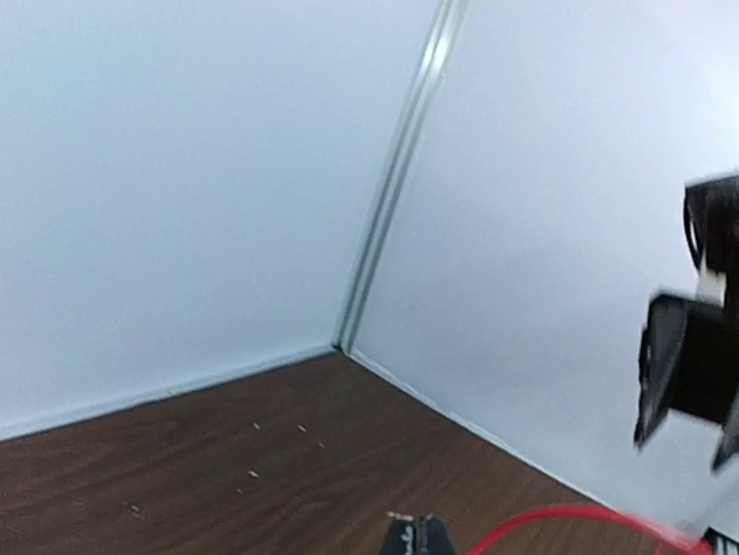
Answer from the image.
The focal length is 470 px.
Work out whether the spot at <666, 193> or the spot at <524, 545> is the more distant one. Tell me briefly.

The spot at <666, 193> is farther.

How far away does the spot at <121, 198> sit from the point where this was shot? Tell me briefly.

Maybe 44.3 cm.

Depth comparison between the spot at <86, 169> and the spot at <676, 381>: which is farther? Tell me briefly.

The spot at <86, 169>.

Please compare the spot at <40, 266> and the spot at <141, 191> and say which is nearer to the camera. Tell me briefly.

The spot at <40, 266> is closest.

